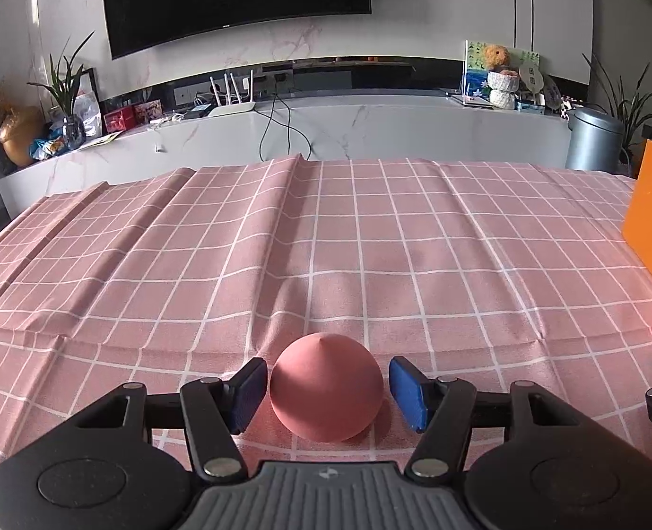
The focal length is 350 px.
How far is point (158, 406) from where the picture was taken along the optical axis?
8.5cm

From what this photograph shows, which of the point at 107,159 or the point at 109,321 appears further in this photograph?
the point at 107,159

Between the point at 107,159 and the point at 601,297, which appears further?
the point at 107,159

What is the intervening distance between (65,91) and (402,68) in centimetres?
167.6

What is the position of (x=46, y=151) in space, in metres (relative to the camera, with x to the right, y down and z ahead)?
(-1.520, -0.641, 1.393)

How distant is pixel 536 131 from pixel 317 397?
5.306 feet

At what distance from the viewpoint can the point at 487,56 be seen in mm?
1257

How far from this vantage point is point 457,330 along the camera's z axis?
0.214 metres

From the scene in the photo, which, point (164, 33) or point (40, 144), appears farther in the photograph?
point (40, 144)

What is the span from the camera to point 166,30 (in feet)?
3.925

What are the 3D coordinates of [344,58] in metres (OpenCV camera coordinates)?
(0.081, -0.933, 1.399)

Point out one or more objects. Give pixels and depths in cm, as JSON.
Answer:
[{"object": "pink ball", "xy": [326, 386], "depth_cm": 12.6}]

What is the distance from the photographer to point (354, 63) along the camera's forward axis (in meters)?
1.409

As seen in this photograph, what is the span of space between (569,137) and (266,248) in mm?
1634

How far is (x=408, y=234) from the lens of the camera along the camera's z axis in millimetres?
309

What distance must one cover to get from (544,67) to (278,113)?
1.326m

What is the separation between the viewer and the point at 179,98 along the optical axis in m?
1.488

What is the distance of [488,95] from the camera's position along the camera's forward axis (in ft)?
4.581
